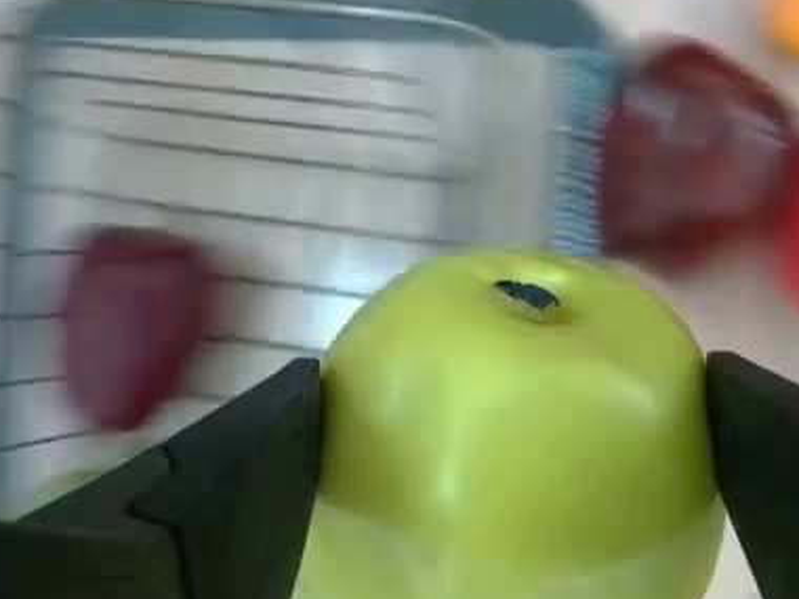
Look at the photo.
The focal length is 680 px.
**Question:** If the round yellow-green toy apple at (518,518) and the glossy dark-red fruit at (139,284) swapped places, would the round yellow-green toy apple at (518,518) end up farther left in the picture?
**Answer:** Yes

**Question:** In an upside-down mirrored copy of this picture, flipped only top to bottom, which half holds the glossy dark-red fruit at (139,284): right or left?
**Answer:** Left

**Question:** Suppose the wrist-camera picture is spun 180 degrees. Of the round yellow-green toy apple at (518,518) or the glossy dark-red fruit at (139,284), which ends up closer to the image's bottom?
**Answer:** The glossy dark-red fruit

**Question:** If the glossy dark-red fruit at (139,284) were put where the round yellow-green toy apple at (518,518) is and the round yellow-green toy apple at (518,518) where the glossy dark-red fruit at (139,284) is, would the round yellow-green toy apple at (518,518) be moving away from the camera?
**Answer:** Yes

